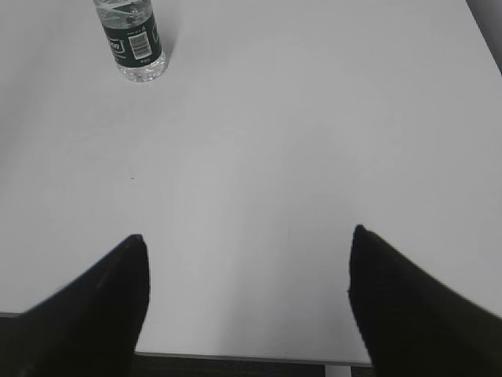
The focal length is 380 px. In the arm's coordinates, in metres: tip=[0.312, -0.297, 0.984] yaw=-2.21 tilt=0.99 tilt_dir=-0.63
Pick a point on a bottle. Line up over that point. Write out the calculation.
Bottle: pixel (133, 44)
Going straight down, the gripper lands at: (251, 357)
Error right in the picture ≈ -0.124 m
Error up in the picture ≈ 0.315 m
Picture right, in the arm's axes = (cos(yaw), sin(yaw)) = (cos(-2.21), sin(-2.21)) = (-0.597, -0.803)
Picture up, in the arm's axes = (-sin(yaw), cos(yaw)) = (0.803, -0.597)
Move = error right × picture right + error up × picture up = -0.124 × (-0.597, -0.803) + 0.315 × (0.803, -0.597) = (0.327, -0.088) m
Goal = tip + move = (0.312, -0.297) + (0.327, -0.088) = (0.639, -0.385) m
Length of the move = √(0.327² + (-0.088)²) = 0.339 m
Lined up to begin with (within 0.02 m)? 0.339 ≥ 0.02, so no
